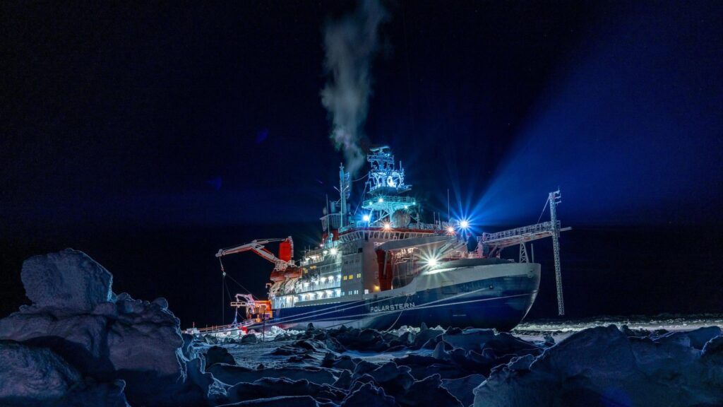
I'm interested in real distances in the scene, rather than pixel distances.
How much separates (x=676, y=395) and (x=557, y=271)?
40587 mm

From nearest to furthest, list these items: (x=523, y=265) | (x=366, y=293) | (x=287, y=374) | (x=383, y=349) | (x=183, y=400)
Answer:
(x=183, y=400)
(x=287, y=374)
(x=383, y=349)
(x=523, y=265)
(x=366, y=293)

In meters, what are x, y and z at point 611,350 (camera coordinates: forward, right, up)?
(6.16, 3.14, -1.85)

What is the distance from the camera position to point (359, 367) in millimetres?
9156

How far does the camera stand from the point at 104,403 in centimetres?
495

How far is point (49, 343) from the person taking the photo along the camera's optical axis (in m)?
5.54

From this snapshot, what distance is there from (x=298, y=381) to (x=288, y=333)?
29026 mm

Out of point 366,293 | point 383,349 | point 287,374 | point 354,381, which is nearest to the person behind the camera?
point 354,381

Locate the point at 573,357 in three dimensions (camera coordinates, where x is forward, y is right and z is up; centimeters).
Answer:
(623, 270, -195)

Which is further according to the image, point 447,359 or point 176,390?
point 447,359

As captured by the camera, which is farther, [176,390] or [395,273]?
[395,273]

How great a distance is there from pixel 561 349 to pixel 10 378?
20.6ft

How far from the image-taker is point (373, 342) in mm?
19125

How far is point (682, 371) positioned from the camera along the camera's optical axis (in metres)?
6.13

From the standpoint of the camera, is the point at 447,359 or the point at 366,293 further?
the point at 366,293

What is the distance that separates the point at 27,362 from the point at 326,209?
5630cm

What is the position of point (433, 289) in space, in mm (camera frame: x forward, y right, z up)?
(37406, 5473, -6552)

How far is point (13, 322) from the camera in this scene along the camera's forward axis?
5781mm

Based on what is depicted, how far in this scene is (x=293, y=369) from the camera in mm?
9719

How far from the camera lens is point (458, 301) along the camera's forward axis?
36.0 metres

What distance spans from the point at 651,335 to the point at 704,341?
8.28 metres

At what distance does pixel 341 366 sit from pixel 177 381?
19.6ft

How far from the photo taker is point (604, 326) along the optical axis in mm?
6660
